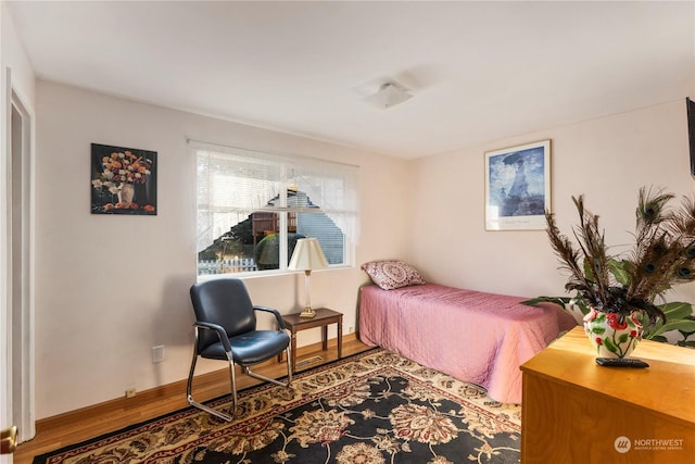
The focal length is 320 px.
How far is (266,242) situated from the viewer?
3244 millimetres

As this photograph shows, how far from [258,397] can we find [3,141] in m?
2.17

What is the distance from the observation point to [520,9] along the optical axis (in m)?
1.43

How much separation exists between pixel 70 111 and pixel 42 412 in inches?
79.9

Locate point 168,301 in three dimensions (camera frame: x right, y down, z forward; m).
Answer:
(-1.46, 0.57, 2.58)

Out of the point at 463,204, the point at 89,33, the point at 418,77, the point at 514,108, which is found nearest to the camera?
the point at 89,33

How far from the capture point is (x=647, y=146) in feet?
8.41

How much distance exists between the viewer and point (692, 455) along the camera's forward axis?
2.68 ft

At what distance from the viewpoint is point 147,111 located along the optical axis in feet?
8.13

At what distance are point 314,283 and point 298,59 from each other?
2239 mm

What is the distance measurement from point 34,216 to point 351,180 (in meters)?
2.72

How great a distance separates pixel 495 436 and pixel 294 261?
6.87 feet

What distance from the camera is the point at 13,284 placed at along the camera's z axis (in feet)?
6.14

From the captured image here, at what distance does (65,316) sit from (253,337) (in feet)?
4.14

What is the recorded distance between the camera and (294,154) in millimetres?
3297

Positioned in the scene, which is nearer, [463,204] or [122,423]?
[122,423]

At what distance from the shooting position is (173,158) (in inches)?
102

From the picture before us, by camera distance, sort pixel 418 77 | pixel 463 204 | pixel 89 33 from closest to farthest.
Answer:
1. pixel 89 33
2. pixel 418 77
3. pixel 463 204

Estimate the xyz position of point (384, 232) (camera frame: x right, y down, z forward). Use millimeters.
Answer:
(491, 0, 4141)

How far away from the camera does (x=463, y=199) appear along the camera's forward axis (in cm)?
379

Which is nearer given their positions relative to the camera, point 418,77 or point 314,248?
point 418,77

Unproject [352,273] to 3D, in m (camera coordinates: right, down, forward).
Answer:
(0.06, 0.50, 3.79)

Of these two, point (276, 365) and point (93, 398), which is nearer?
point (93, 398)
